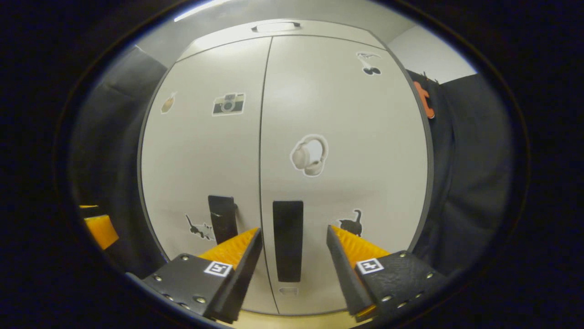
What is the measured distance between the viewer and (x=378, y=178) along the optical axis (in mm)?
160

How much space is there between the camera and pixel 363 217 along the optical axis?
15.7cm

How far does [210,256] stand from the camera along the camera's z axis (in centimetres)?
7.3

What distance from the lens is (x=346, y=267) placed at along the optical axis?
0.07 meters
